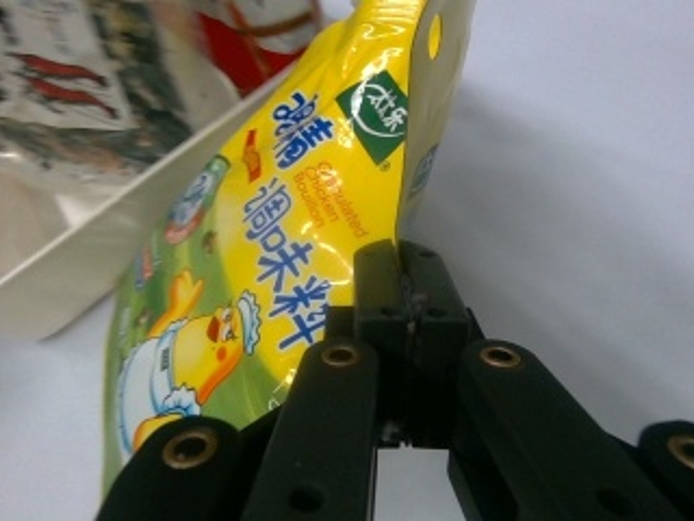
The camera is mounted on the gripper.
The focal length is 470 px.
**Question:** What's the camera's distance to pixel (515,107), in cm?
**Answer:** 23.8

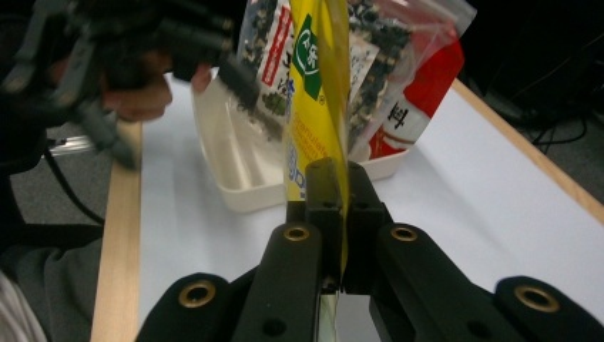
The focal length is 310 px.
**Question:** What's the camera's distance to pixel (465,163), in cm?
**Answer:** 40.3

